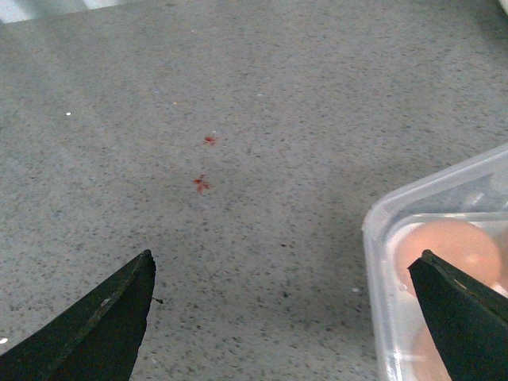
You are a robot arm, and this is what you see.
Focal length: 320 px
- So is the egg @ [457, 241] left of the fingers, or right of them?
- right
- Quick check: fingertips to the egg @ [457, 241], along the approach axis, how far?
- 32 millimeters
